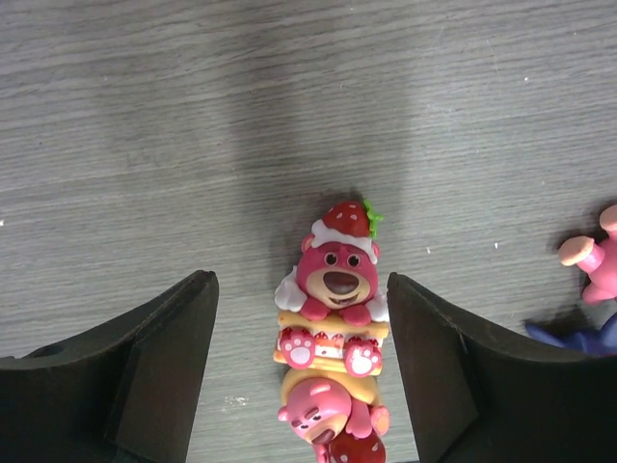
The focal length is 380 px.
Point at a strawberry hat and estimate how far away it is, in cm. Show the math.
Pixel: (350, 224)
Edges: (321, 218), (376, 234)
Apparent span = √((376 - 321)² + (234 - 218)²) = 57 px
True span ≈ 2.5 cm
Distance = focal length · true span / apparent span = 380 · 2.5 / 57 = 16.7 cm
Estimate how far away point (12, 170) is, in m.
0.16
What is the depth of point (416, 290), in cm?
11.7
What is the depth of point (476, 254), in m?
0.19
